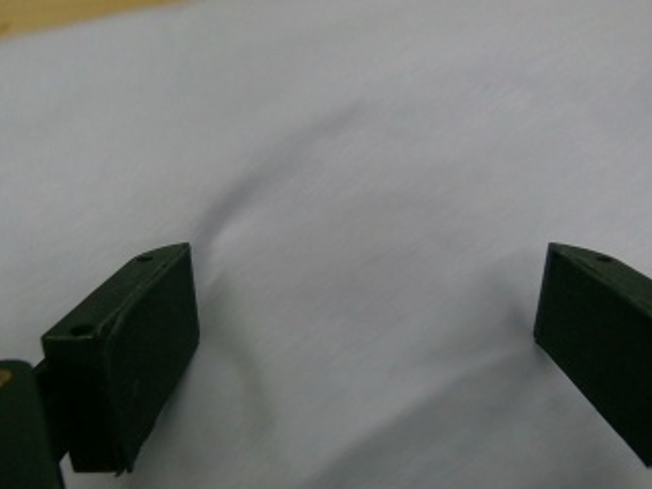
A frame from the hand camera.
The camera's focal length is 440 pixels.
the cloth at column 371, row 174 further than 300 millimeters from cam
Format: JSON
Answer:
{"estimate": false}
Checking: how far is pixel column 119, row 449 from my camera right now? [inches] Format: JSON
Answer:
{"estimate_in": 2.6}
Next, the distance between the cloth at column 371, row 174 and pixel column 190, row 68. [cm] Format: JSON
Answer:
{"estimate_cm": 7.4}
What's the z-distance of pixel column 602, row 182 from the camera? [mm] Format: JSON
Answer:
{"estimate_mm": 132}
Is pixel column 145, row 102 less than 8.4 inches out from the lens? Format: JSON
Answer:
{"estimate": true}
